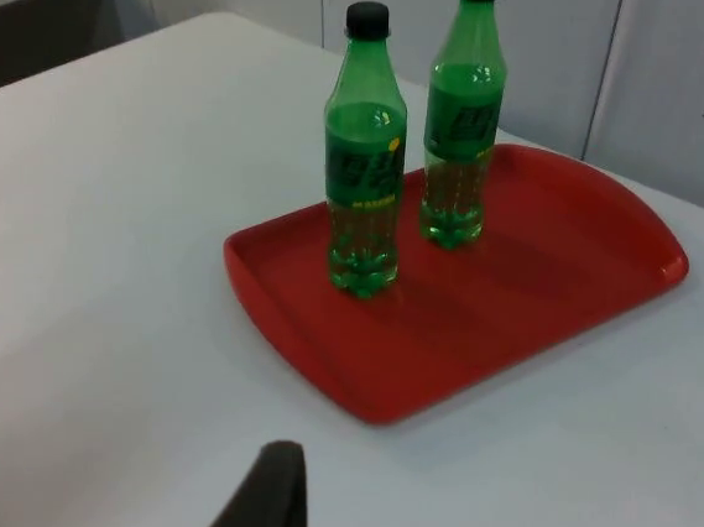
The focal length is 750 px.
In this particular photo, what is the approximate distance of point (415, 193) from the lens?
0.771 metres

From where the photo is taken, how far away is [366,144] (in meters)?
0.550

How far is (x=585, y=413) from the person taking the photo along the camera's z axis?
0.557 m

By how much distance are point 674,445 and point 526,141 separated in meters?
0.422

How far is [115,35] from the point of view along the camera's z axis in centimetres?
141.3

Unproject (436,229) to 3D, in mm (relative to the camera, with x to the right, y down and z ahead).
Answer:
(78, -31, 698)

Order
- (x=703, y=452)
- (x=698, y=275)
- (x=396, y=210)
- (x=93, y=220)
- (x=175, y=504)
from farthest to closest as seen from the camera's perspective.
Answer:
1. (x=93, y=220)
2. (x=698, y=275)
3. (x=396, y=210)
4. (x=703, y=452)
5. (x=175, y=504)

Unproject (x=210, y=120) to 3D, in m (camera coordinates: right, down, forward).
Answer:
(-0.166, -0.168, 0.889)

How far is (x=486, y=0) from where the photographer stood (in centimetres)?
56.9

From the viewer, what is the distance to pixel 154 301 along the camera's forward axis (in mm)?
645

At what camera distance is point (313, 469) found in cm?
51.4

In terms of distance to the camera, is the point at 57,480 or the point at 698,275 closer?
the point at 57,480

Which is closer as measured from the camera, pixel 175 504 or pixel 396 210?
pixel 175 504

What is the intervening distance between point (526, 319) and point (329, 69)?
0.505 m

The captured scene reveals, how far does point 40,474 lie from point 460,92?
1.371 feet

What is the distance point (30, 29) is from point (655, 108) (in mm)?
1093

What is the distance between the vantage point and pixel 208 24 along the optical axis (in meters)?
1.108

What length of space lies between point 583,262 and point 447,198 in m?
0.138

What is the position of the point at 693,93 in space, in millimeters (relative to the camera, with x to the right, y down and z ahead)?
(330, -164, 747)

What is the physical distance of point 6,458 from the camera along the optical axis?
1.702 feet

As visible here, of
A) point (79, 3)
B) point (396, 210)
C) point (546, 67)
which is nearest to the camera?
point (396, 210)

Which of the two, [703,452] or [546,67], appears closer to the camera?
[703,452]

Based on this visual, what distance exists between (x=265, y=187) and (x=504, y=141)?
27.8cm
